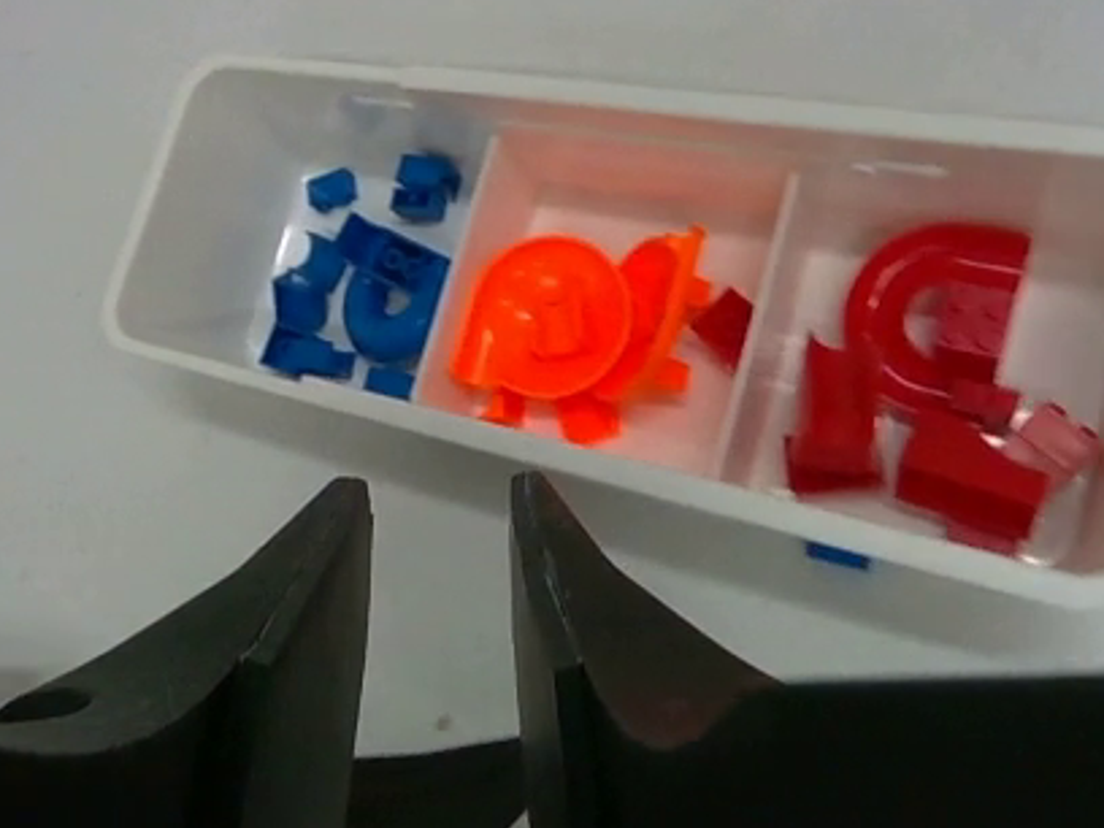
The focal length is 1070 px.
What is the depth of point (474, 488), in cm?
32.8
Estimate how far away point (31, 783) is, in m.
0.043
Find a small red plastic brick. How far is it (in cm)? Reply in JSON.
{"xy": [953, 474], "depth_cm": 24.8}
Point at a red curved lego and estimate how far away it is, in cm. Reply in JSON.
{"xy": [972, 258], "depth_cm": 26.3}
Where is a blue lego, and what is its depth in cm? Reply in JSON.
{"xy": [336, 188], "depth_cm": 36.9}
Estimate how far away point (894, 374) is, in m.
0.264
